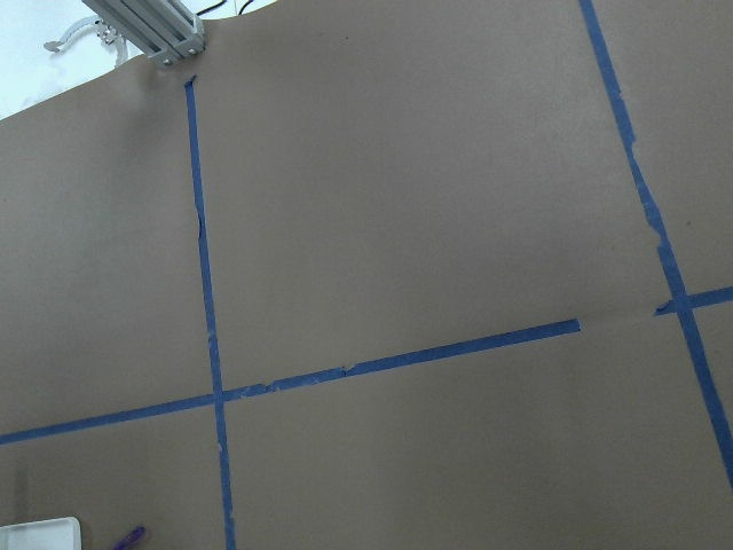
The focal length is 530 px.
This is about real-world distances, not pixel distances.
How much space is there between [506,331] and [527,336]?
0.016 metres

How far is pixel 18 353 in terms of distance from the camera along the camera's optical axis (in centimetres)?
59.0

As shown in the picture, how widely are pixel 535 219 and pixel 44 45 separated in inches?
32.83

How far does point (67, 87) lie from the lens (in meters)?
0.808

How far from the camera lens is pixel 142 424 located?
517 mm

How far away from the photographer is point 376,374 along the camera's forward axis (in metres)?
0.449

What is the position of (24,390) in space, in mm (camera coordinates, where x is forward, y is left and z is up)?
(576, 375, -128)

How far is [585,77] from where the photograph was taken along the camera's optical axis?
1.450 feet

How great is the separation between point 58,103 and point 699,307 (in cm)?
71.7

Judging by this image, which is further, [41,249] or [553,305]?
[41,249]

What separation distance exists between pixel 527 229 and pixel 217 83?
0.368 meters

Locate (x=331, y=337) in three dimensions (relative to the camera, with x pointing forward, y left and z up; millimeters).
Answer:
(470, 32, -57)

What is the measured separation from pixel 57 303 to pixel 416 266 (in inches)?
16.06

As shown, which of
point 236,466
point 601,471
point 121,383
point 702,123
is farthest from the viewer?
point 121,383

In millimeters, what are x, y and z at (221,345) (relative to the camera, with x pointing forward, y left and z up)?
(506, 140, -69)

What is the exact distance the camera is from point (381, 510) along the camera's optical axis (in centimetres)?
42.5

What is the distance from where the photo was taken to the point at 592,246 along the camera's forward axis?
41.3cm

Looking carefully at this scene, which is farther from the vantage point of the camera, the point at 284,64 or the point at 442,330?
the point at 284,64

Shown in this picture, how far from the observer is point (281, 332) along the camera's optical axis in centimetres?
48.7

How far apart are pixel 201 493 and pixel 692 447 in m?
0.401

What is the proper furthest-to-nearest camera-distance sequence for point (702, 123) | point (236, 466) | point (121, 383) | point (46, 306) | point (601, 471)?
point (46, 306)
point (121, 383)
point (236, 466)
point (702, 123)
point (601, 471)

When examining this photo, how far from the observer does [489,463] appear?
405 millimetres

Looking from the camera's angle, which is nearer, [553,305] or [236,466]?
[553,305]
